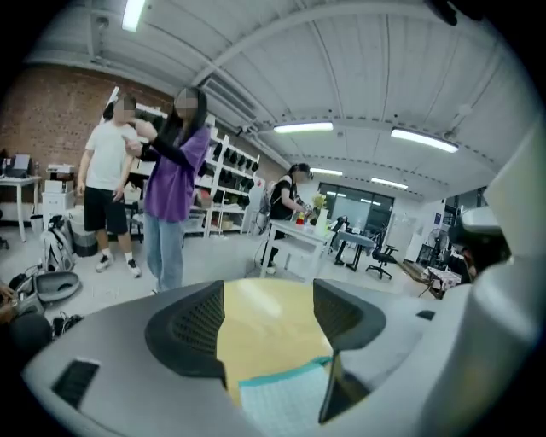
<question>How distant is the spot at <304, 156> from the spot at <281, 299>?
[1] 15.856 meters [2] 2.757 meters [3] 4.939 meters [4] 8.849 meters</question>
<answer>[3]</answer>
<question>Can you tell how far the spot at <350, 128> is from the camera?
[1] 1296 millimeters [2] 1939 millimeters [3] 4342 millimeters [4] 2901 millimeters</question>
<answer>[2]</answer>
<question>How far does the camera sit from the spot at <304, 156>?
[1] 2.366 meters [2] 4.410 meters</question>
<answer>[2]</answer>
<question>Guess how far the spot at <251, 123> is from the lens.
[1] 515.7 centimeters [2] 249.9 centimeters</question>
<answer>[2]</answer>
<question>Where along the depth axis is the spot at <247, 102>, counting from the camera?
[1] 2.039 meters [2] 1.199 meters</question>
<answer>[1]</answer>
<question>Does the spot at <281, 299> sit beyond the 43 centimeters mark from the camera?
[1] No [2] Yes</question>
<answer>[1]</answer>
